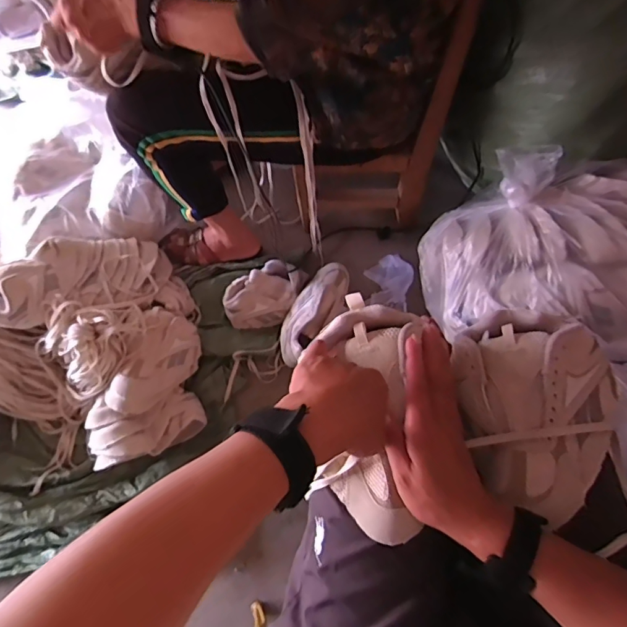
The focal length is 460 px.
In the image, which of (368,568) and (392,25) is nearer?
(368,568)

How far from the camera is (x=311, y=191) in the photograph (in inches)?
35.33

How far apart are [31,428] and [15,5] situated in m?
1.251

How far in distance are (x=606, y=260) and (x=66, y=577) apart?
0.776 m

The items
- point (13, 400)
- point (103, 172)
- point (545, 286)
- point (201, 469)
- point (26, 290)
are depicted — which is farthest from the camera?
point (103, 172)

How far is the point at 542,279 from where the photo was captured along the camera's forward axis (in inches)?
28.72

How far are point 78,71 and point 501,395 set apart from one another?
0.756 meters

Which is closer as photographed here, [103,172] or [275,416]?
[275,416]

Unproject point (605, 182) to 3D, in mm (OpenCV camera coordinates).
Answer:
(467, -209, 733)

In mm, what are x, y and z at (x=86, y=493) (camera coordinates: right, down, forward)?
(-427, 339, 861)

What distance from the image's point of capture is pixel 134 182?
3.421 ft

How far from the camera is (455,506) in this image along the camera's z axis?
0.383m

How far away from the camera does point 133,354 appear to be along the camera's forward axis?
2.831ft

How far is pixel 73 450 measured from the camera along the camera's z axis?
3.052 ft

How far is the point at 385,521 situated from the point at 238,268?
2.544 feet

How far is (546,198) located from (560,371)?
1.480 ft

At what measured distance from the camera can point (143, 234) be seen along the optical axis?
107.6 cm

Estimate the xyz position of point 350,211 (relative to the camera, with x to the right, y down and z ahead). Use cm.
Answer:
(9.6, -26.6, 119.8)

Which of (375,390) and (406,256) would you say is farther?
(406,256)

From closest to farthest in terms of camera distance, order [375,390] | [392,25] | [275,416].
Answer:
[275,416] → [375,390] → [392,25]

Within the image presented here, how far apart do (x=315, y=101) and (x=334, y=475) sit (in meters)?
0.566

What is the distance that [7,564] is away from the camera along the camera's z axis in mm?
851

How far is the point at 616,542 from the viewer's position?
43.6 cm
